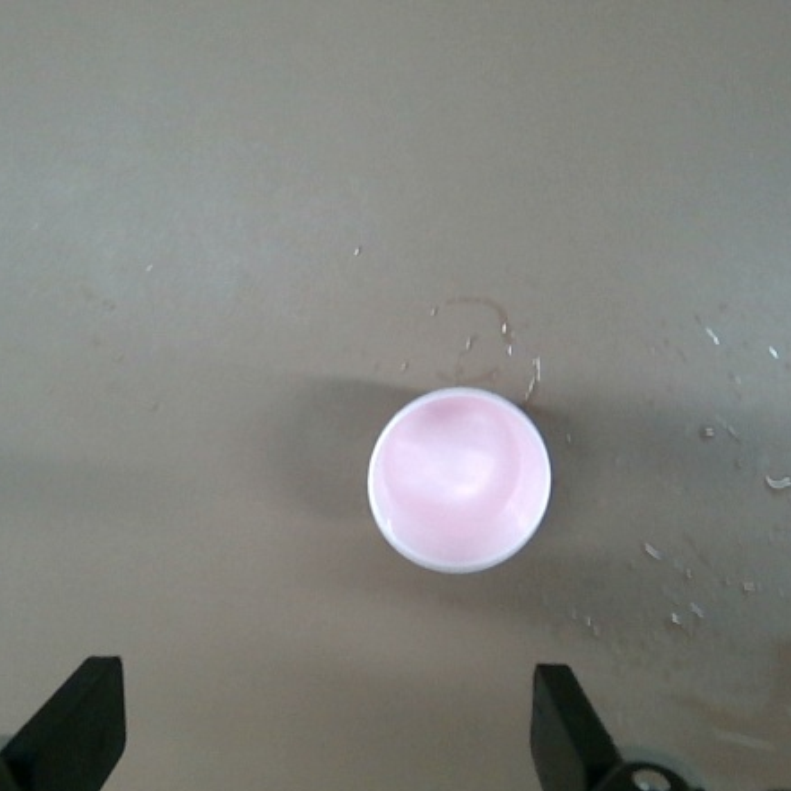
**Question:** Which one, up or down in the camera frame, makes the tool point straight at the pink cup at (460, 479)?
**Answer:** Up

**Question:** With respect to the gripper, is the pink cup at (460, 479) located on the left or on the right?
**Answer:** Right

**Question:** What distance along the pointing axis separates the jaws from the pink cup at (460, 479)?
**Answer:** 6.9 inches

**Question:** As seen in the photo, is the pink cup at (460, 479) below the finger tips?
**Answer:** No

